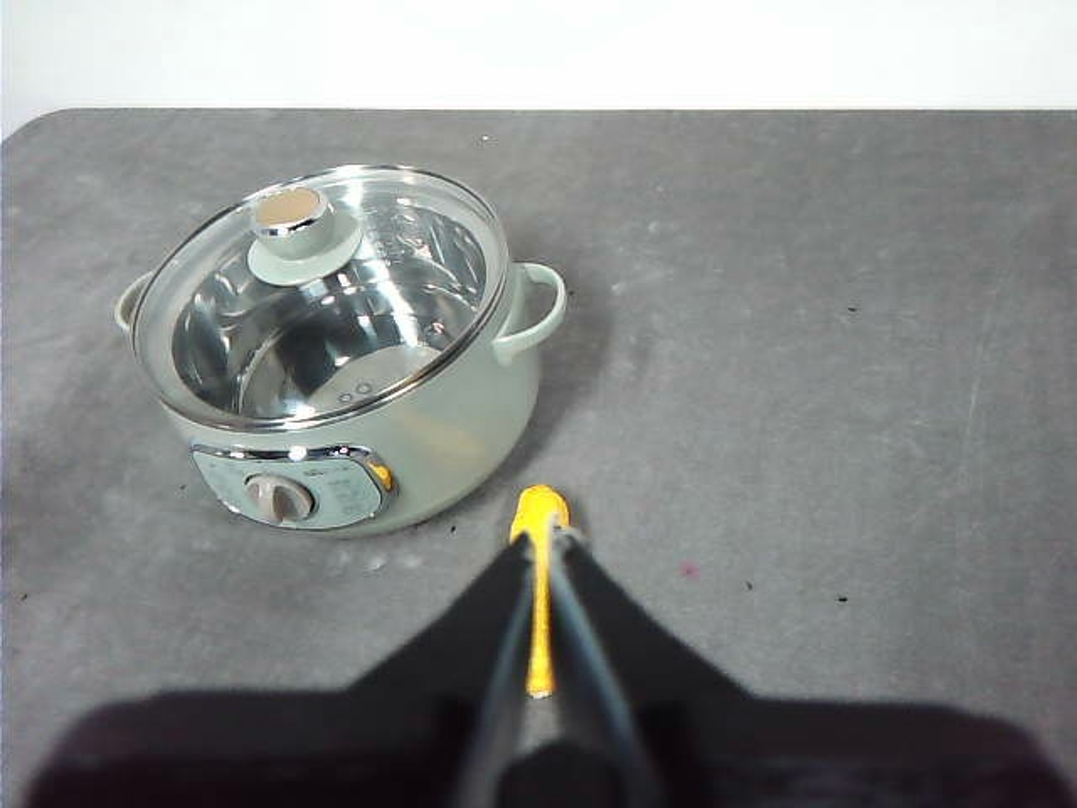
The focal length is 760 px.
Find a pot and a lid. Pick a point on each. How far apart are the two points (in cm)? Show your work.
Pot: at (334, 340), depth ≈ 58.4 cm
Lid: at (241, 332), depth ≈ 53.6 cm
Gap across the image ≈ 5.1 cm
Depth gap = 58.4 - 53.6 = 4.8 cm
Straight-line distance = √(gap across the image² + depth gap²) = √(5.1² + 4.8²) = 7.0 cm
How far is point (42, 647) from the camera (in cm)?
49.3
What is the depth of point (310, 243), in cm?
43.6
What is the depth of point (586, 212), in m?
0.704
